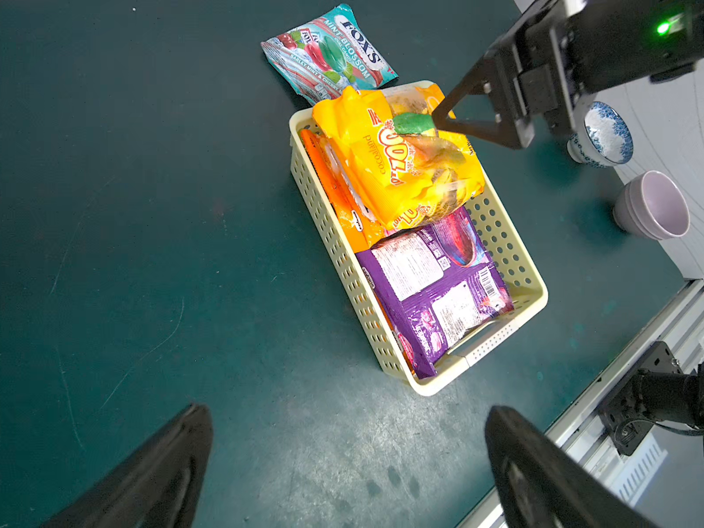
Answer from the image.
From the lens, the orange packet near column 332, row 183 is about 30.0cm away.
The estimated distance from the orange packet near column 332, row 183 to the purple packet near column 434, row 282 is 14.3cm.
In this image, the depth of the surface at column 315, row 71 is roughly 39.1cm.
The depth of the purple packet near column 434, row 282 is 31.4cm.
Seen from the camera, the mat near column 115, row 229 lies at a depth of 29.7cm.
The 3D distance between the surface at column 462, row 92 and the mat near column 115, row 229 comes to 35.1cm.
